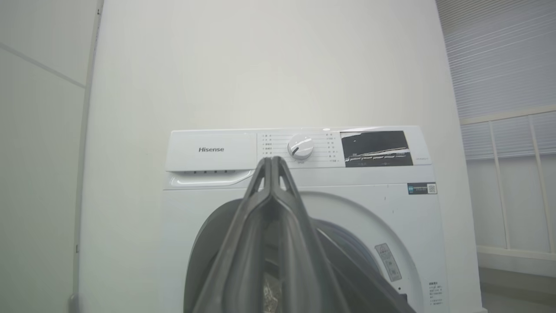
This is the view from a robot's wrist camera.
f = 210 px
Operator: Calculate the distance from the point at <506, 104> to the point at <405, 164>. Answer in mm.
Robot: 1800
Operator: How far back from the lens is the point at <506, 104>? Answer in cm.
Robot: 150
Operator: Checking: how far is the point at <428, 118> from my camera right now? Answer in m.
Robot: 1.11
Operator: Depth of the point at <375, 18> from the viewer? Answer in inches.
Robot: 47
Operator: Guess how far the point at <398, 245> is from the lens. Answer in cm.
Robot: 44
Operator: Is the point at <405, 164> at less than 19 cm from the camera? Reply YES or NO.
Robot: NO
